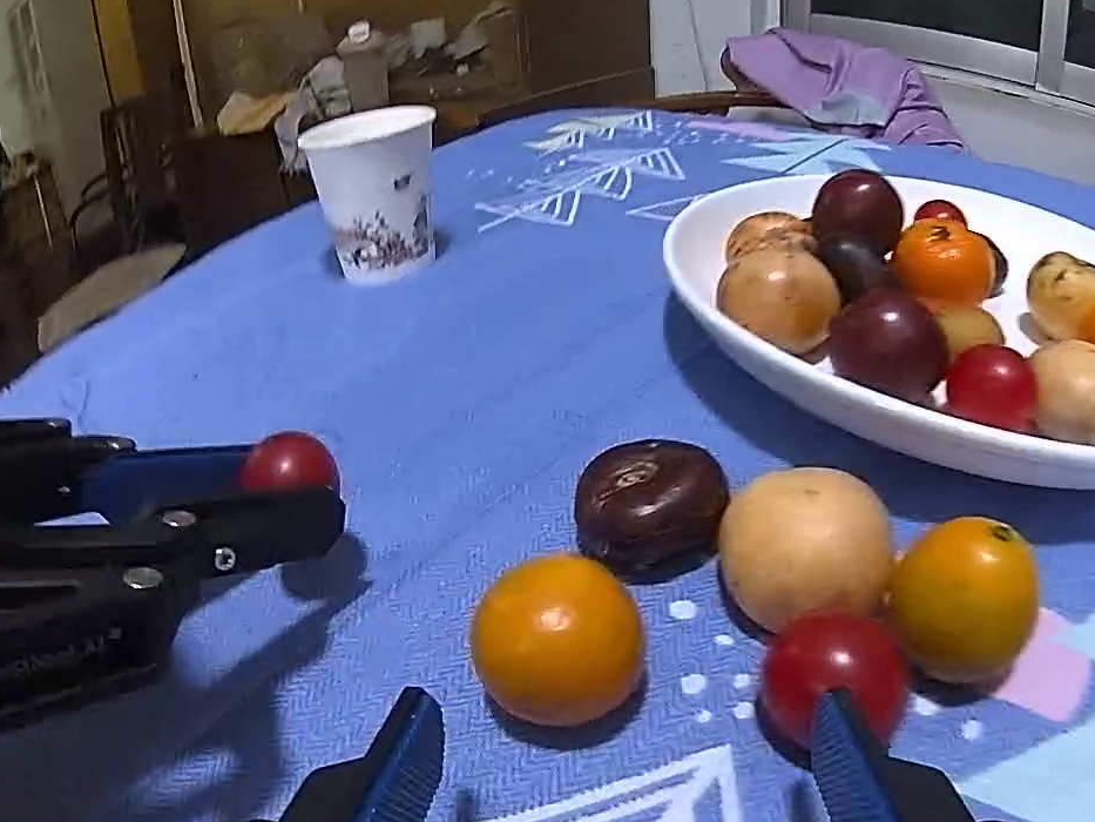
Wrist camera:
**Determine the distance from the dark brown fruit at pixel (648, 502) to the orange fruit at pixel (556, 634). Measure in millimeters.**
About 52 mm

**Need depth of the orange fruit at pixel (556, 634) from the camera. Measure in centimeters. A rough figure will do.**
About 14 cm

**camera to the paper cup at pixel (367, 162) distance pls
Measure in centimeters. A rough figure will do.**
About 30 cm

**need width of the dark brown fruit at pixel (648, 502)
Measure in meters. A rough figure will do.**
About 0.04 m

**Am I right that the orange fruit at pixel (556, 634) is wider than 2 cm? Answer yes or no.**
Yes

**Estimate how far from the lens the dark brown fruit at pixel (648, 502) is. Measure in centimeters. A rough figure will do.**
About 18 cm

